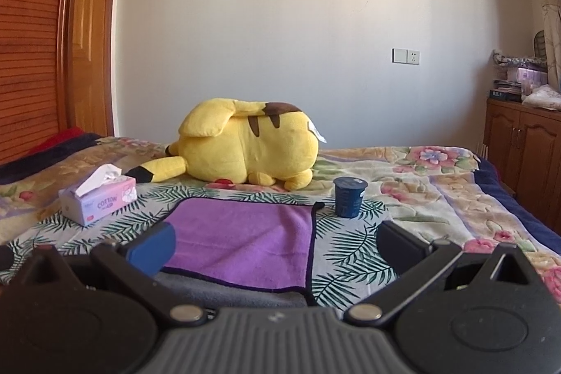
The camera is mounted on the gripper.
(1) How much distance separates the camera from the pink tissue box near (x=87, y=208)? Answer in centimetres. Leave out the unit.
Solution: 45.9
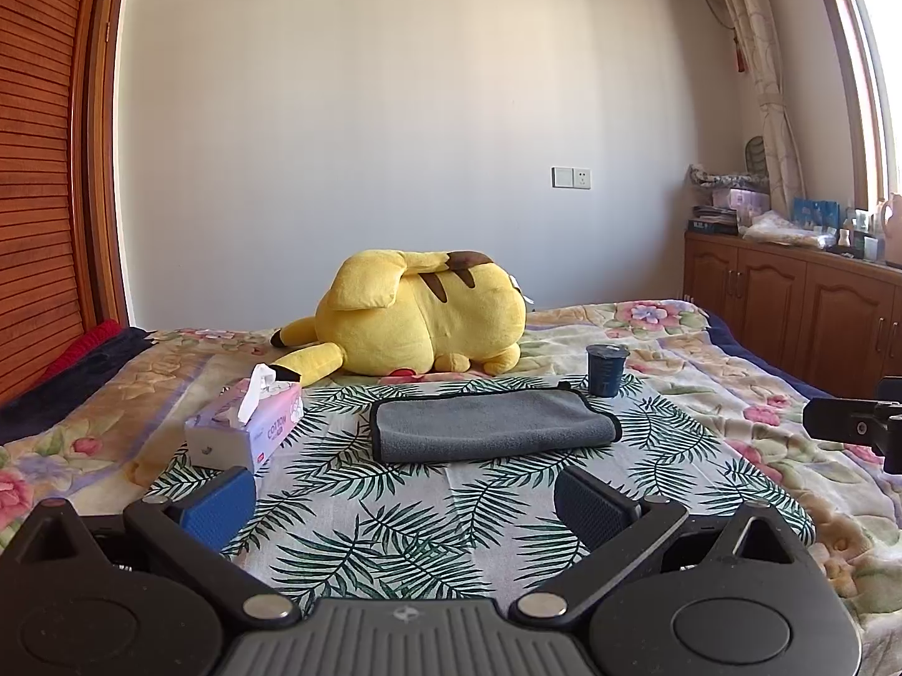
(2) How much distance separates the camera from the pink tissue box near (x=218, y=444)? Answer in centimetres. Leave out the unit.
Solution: 45.5
